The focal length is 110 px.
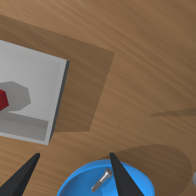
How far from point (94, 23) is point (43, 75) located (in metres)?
0.083

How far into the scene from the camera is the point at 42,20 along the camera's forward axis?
0.117 meters

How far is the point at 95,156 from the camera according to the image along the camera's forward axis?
18.0 cm

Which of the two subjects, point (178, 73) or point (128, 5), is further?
point (178, 73)

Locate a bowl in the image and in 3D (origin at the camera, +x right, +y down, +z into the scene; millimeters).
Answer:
(109, 186), at (19, 155, 198)

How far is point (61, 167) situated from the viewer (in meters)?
0.179

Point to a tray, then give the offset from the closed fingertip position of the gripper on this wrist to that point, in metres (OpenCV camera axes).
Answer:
(18, 83), offset (-0.078, -0.067, 0.033)

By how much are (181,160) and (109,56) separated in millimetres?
213

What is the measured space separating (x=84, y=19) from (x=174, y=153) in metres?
0.240

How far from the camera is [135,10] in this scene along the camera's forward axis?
12.6 centimetres

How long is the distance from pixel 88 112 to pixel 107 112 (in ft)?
0.089

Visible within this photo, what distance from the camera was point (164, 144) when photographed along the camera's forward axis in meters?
0.187

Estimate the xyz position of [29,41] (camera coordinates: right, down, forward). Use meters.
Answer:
(-0.079, -0.064, 0.122)

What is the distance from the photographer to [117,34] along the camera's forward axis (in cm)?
13.1

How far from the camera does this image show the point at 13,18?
0.372ft

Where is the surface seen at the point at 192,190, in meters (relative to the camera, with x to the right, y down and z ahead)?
(0.180, 0.178, 0.229)

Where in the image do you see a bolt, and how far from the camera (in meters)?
(102,179), 0.179 meters

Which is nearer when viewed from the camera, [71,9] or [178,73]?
[71,9]

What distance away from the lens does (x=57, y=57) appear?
0.105 metres
